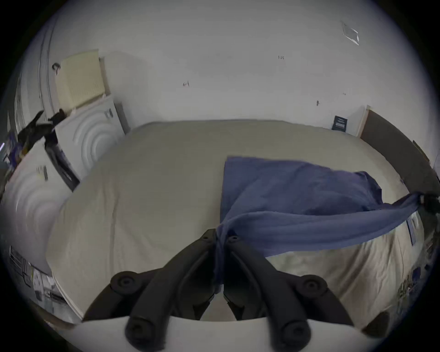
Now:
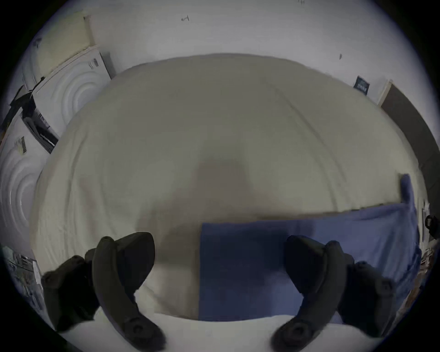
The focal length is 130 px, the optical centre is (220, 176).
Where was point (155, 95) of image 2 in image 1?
[171, 175]
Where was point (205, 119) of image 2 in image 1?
[202, 202]
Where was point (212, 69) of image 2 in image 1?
[207, 148]
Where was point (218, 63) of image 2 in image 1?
[212, 140]
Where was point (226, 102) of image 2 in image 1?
[214, 189]
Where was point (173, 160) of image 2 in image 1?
[188, 225]
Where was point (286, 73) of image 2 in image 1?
[261, 146]
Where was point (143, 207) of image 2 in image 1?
[175, 246]
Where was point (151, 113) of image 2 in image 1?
[171, 193]
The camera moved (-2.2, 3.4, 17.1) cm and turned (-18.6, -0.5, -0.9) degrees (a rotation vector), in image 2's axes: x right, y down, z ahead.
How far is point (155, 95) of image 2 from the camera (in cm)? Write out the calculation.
In image 1: (171, 175)
Lens distortion: too large to triangulate
Depth by eye ~ 21.8 cm
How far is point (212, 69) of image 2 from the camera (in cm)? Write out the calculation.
In image 1: (207, 148)
Lens distortion: too large to triangulate
Depth by eye ~ 29.4 cm
